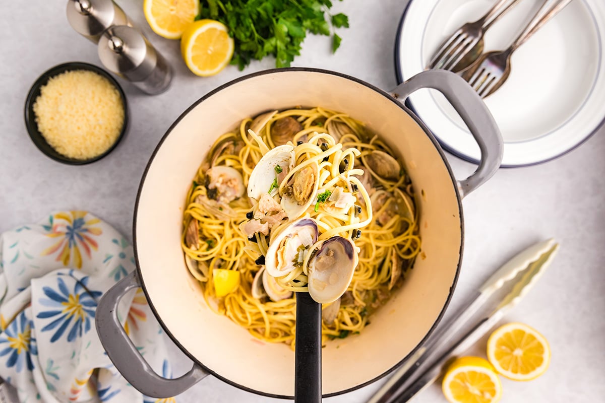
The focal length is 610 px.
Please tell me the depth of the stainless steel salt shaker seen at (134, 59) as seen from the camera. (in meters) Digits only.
0.519

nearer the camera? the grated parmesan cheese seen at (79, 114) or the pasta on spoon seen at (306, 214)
pasta on spoon

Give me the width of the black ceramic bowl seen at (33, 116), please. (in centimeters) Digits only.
9.4

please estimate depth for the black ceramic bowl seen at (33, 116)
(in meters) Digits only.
0.563

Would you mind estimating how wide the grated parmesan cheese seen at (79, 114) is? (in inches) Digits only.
3.2

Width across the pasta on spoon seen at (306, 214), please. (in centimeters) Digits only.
8.9

